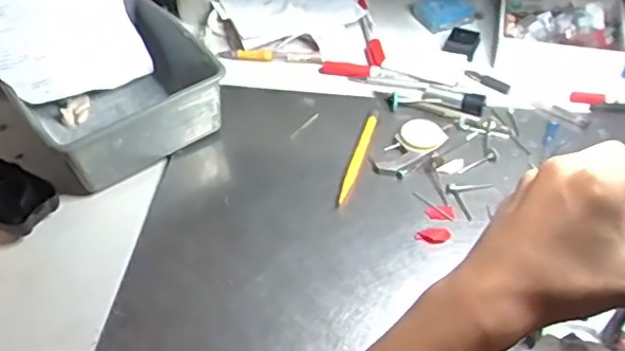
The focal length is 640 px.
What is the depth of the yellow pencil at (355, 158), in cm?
55.8
